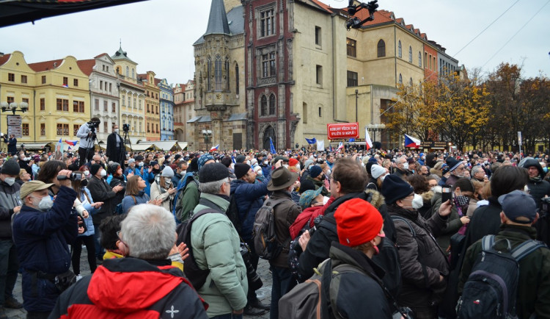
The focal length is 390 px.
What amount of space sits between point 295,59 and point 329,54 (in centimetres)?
653

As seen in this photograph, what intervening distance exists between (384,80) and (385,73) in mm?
1013

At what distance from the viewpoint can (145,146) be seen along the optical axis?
4978 centimetres

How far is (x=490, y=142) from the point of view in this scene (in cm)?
5094

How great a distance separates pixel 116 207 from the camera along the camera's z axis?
7645 millimetres

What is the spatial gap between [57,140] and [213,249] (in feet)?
192

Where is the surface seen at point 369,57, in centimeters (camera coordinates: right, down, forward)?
(1366, -1461, 5638)

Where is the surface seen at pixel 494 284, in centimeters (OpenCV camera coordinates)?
(155, 88, 276)

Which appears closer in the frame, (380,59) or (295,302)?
(295,302)

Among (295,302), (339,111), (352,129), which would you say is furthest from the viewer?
(339,111)

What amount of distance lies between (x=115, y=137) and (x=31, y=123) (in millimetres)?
50630

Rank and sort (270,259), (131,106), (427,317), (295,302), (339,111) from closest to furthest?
(295,302) → (427,317) → (270,259) → (339,111) → (131,106)

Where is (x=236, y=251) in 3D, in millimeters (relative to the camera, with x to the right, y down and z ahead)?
(-354, 845, 3600)

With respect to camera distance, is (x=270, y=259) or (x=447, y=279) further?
(x=270, y=259)

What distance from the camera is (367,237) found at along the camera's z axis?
2432mm

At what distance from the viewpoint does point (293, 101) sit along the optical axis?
4509 centimetres

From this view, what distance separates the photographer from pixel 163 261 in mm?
2336

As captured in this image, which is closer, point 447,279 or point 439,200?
point 447,279

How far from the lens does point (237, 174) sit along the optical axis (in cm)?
602

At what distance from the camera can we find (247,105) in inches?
1943

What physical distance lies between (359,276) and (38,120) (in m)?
61.5

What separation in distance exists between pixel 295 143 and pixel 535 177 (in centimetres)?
3841

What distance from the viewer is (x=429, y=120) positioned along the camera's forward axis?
129ft
